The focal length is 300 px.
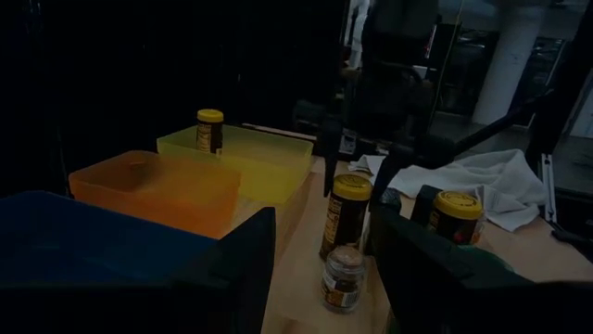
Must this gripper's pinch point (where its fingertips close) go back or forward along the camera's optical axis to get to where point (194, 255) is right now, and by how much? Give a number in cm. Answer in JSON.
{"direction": "forward", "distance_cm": 18.7}

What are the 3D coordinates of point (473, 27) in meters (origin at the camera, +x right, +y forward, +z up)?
(2.257, 3.845, 1.842)

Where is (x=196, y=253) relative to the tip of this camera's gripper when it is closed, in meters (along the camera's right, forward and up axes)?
(-0.111, 0.187, -0.064)

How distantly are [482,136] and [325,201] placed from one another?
0.433 metres

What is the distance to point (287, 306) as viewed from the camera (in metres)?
0.315

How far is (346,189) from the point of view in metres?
0.344

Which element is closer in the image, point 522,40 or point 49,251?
point 49,251

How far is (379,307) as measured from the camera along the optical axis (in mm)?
330

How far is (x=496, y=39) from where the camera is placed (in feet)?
12.465

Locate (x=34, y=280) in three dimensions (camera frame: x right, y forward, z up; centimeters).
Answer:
(-26.4, 29.7, -11.1)

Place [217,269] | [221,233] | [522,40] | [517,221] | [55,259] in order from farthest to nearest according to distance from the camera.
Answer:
1. [522,40]
2. [517,221]
3. [221,233]
4. [55,259]
5. [217,269]

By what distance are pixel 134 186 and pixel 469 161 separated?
0.681 meters

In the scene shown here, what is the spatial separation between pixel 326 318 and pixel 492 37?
15.301ft

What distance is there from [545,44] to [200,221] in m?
4.793

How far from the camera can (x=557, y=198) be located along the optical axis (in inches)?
26.00

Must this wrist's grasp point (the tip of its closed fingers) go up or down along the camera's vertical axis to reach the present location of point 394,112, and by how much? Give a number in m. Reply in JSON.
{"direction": "up", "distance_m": 0.077}

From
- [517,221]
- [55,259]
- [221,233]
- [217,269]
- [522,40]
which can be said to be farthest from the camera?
[522,40]

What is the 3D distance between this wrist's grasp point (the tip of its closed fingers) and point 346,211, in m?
0.246

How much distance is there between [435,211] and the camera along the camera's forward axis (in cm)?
34.8

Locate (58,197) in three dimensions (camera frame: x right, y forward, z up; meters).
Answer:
(-0.258, 0.319, -0.029)

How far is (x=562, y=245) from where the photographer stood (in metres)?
0.510

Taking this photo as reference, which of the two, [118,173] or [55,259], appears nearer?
[55,259]

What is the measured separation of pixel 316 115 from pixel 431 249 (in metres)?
0.288

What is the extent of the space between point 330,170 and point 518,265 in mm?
325

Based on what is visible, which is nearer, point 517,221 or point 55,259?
point 55,259

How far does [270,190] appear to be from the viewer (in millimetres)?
531

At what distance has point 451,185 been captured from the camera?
619 millimetres
